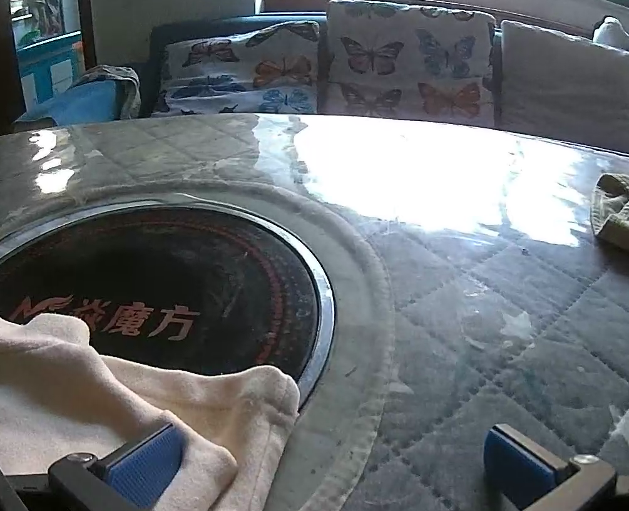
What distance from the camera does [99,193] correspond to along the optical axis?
0.341 meters

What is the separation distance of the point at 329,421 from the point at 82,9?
233.0 cm

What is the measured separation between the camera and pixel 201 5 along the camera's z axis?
1.743m

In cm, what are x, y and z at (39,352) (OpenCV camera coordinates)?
(-11.2, 3.5, 16.1)

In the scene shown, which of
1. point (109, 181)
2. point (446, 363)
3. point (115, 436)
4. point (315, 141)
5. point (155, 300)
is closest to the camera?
point (115, 436)

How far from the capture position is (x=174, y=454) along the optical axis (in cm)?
12.3

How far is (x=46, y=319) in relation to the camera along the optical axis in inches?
7.57

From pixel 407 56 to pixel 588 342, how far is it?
1537mm

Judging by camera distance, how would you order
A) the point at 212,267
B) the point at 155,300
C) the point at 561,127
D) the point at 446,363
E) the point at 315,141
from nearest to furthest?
the point at 446,363 → the point at 155,300 → the point at 212,267 → the point at 315,141 → the point at 561,127

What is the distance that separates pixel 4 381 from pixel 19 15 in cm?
406.5

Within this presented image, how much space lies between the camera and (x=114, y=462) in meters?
0.088

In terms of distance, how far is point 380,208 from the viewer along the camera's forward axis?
0.303 m

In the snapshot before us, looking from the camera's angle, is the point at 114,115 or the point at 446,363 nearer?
the point at 446,363

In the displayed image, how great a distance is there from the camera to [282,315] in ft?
0.709

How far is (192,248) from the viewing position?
26.9cm

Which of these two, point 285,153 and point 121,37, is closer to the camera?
point 285,153

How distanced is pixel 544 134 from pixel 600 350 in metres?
1.556

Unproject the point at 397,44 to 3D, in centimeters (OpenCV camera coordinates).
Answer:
(28.1, -75.5, 151.6)

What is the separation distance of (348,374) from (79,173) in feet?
1.077

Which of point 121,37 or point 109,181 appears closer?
point 109,181

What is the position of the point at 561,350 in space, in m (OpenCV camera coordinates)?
(0.113, 0.041, 0.188)

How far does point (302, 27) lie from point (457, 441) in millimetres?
1695

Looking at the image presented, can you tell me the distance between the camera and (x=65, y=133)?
50.5 centimetres
